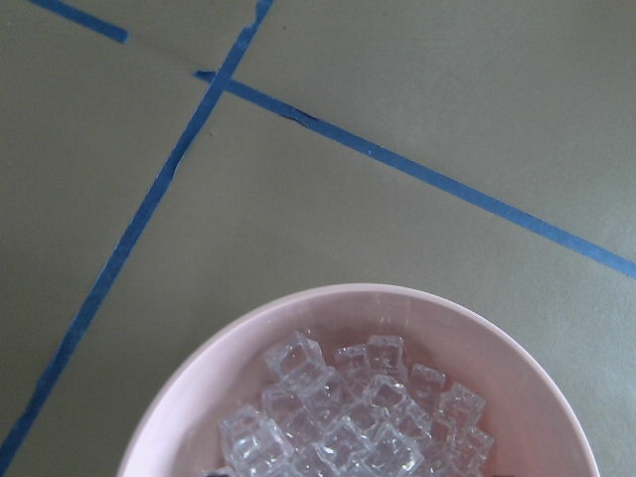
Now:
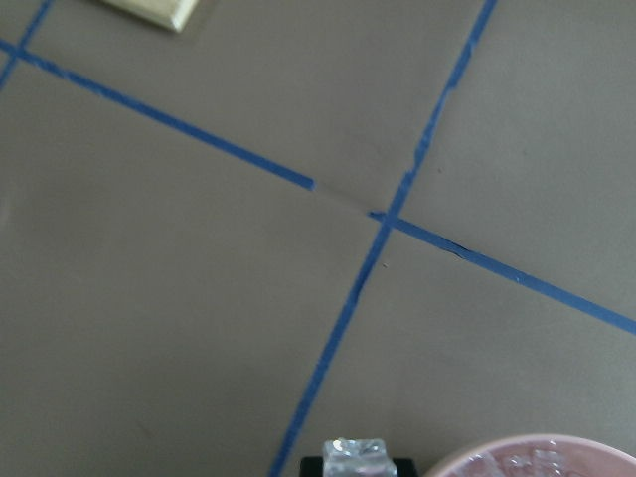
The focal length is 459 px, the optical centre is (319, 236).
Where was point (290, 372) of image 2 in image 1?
[78, 261]
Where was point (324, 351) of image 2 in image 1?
[125, 235]
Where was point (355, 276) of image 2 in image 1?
[172, 146]
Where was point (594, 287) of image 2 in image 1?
[455, 163]
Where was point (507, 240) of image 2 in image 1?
[359, 109]
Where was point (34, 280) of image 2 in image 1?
out of view
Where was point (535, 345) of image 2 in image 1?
[385, 227]
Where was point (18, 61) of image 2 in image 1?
out of view
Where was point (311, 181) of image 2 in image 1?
[124, 33]
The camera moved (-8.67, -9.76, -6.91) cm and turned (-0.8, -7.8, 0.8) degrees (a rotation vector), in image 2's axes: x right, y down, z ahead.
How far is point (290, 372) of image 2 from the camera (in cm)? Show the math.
Same point in image 1: (78, 261)
Lens distortion: small
Without the rotation = (78, 261) rotated by (0.8, 7.8, -0.8) degrees = (153, 256)
Disparity in x = 153 - 290 = -137 px
Pixels from centre = 153 - 319 = -166 px
Depth = (focal length * move right - pixels from centre * move ahead) / disparity = (459 * (-8.67) - (-166) * (-6.91)) / (-137) = (-3979.53 - 1147.06) / (-137) = -5126.59 / (-137) = 37.4 cm
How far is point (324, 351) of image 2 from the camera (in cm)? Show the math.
Same point in image 1: (125, 235)
Lens distortion: small
Without the rotation = (125, 235) rotated by (0.8, 7.8, -0.8) degrees = (195, 231)
Disparity in x = 195 - 324 = -129 px
Pixels from centre = 195 - 319 = -124 px
Depth = (focal length * move right - pixels from centre * move ahead) / disparity = (459 * (-8.67) - (-124) * (-6.91)) / (-129) = (-3979.53 - 856.84) / (-129) = -4836.37 / (-129) = 37.5 cm
